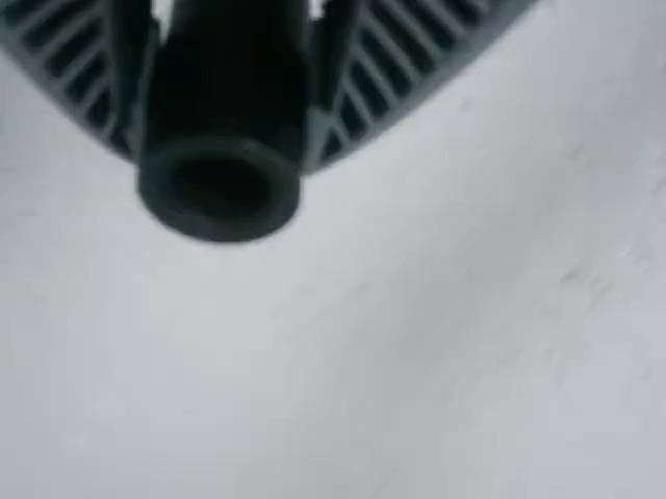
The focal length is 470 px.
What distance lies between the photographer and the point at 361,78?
0.097 metres
